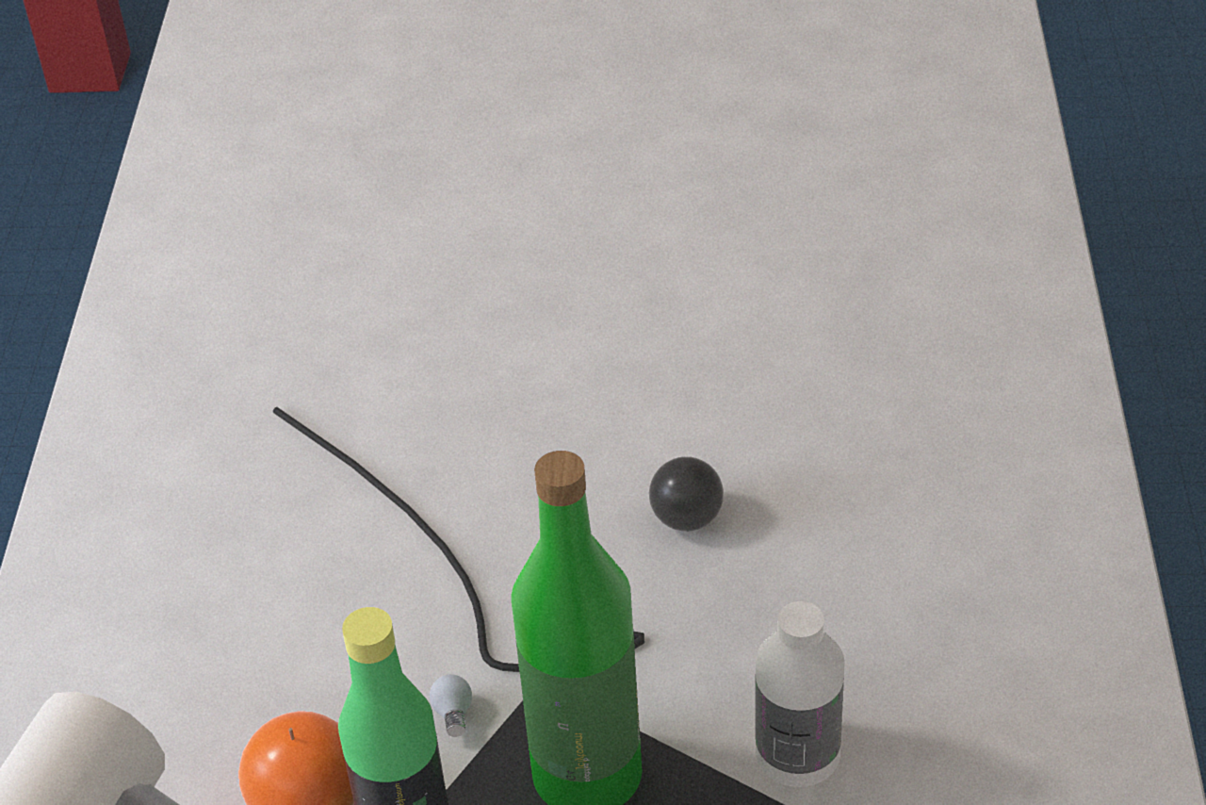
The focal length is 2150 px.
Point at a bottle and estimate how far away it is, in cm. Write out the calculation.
Location: (386, 721)
Opposite edges: (339, 717), (428, 702)
Span in pixels = √((428 − 339)² + (717 − 702)²) = 90 px
True span ≈ 5.6 cm
Distance = focal length × true span ÷ span in pixels = 2150 × 5.6 ÷ 90 = 133.8 cm
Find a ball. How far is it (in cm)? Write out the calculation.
Location: (686, 494)
Opposite edges: (660, 467), (712, 519)
Span in pixels = √((712 − 660)² + (519 − 467)²) = 74 px
True span ≈ 5.5 cm
Distance = focal length × true span ÷ span in pixels = 2150 × 5.5 ÷ 74 = 159.8 cm
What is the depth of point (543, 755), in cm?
143.1
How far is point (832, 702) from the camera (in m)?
1.420
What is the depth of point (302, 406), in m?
1.765
